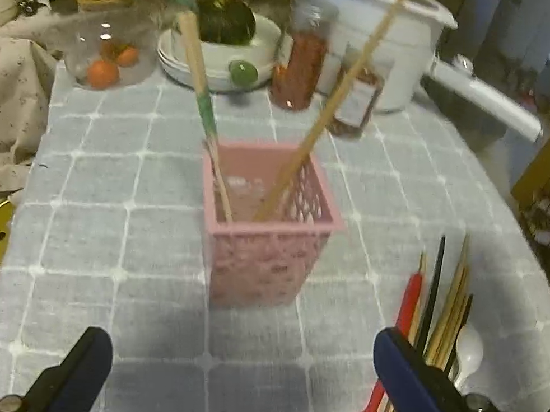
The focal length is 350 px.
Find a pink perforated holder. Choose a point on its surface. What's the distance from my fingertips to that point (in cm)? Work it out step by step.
Where the fingertips would meet: at (241, 328), depth ≈ 13.1 cm
Pink perforated holder: at (261, 263), depth ≈ 21.2 cm
Forward = object depth − fingertip depth = 21.2 − 13.1 = 8.1 cm
Right of the fingertips ≈ 1.2 cm
Down from the fingertips ≈ -1.9 cm
Straight-line distance = √(forward² + right² + down²) = √(8.1² + 1.2² + (-1.9)²) = 8.4 cm
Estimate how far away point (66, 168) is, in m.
0.316
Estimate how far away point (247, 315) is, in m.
0.255
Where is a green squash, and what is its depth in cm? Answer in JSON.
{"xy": [227, 18], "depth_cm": 37.4}
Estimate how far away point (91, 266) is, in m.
0.260
